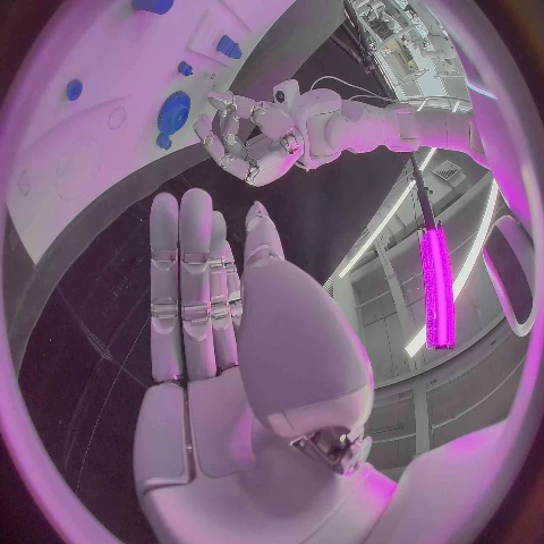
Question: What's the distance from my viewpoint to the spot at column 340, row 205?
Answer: 1112 mm

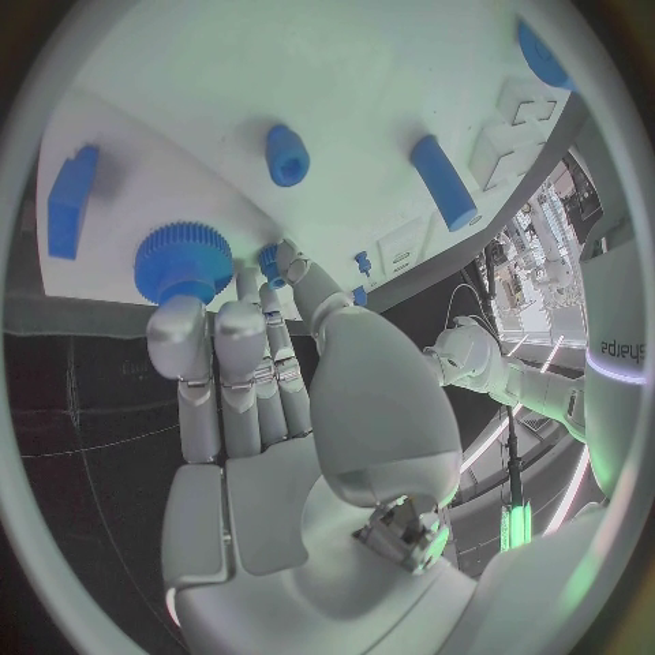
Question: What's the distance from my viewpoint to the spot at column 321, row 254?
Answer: 155 mm

